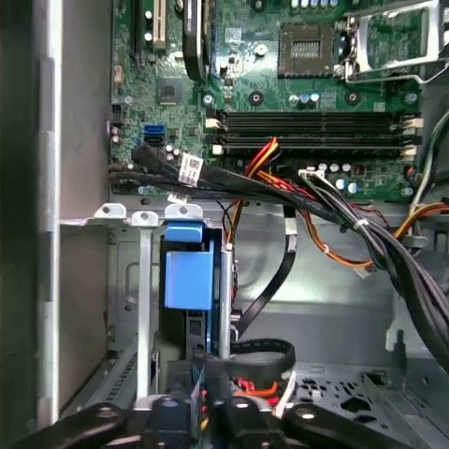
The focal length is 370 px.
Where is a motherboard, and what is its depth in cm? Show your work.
Location: (217, 77)
Opposite edges: (111, 96), (418, 101)
Size in pixels = √((418 - 111)² + (101 - 96)²) = 307 px
Actual size ≈ 24.2 cm
Distance = focal length × actual size / size in pixels = 370 × 24.2 / 307 = 29.2 cm
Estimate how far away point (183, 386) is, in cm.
13.0
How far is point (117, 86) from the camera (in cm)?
31.1
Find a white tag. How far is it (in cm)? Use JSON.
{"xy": [192, 164], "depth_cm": 23.2}
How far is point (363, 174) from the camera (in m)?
0.285
